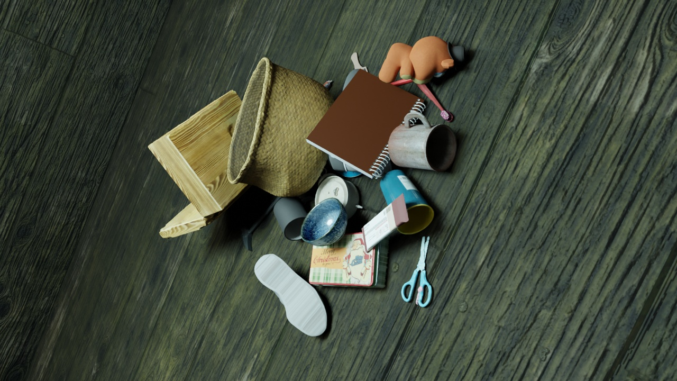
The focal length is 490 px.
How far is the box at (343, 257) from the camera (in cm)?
105.5
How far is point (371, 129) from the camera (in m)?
1.01
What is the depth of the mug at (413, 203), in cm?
96.6
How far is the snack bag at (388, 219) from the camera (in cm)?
93.4
